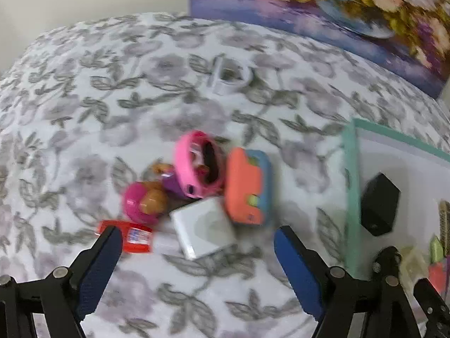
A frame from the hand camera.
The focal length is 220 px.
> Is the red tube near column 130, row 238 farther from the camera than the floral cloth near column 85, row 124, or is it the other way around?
the floral cloth
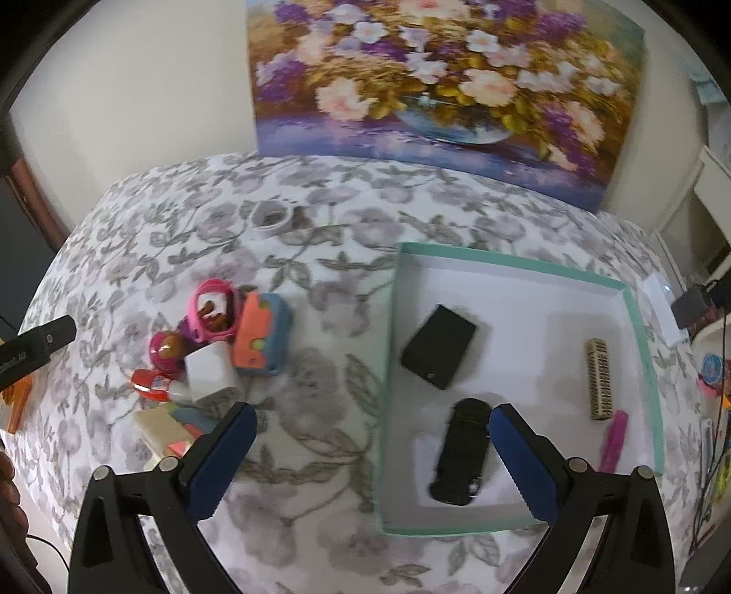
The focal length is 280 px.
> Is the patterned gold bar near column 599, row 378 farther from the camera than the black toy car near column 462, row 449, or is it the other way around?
the patterned gold bar
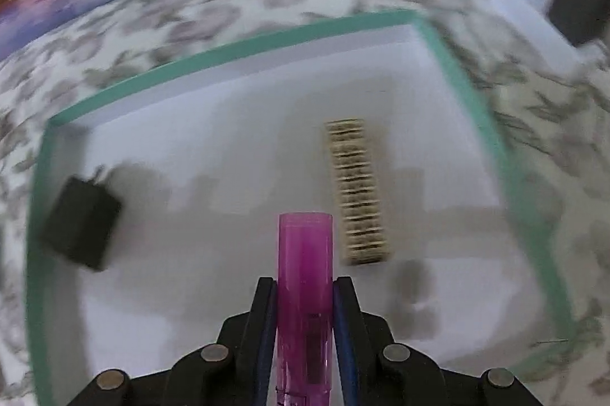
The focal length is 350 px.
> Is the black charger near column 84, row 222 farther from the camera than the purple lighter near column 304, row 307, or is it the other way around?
the black charger
